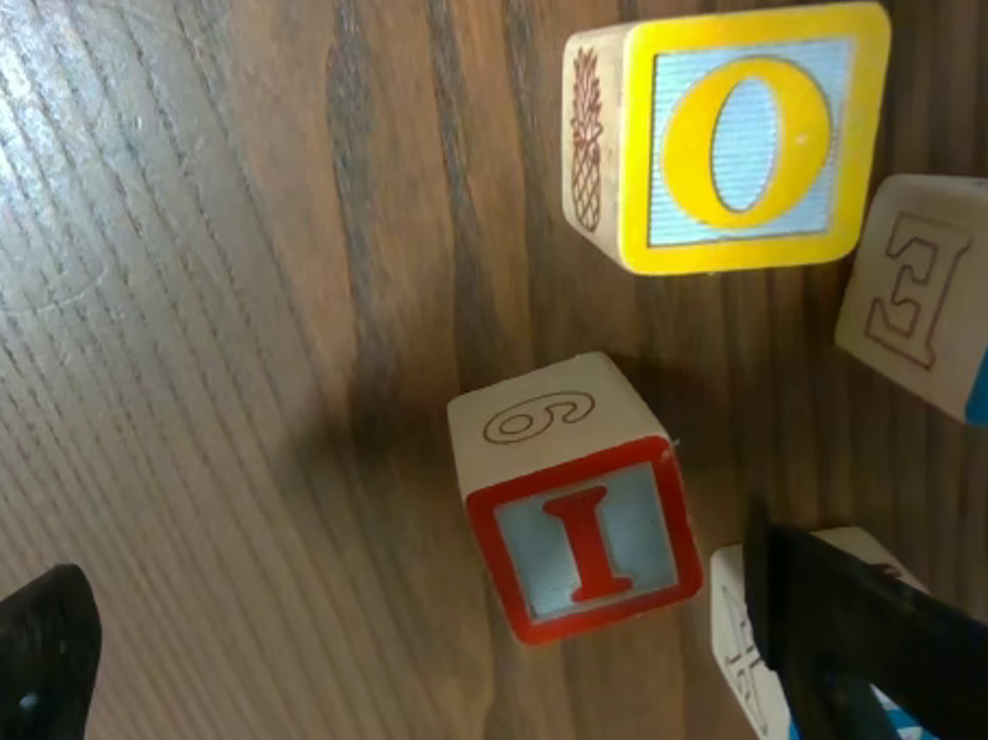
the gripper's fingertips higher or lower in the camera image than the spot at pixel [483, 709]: higher
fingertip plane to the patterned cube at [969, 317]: 15 mm
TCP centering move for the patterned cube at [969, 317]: 76 mm right and 36 mm up
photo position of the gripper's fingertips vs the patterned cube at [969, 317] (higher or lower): lower
